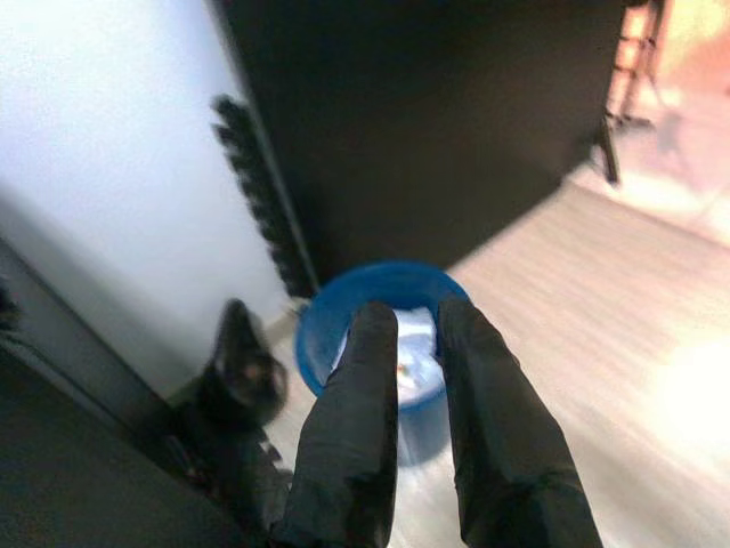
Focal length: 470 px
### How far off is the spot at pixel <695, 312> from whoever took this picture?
It's 0.984 m away.

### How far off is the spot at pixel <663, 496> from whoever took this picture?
It's 0.753 m away.

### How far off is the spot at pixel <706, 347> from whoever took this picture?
It's 0.923 m away.

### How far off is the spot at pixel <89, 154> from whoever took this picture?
It's 0.631 m away.

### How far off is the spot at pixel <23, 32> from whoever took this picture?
It's 0.523 m away.

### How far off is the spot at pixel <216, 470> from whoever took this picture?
It's 0.808 m away.

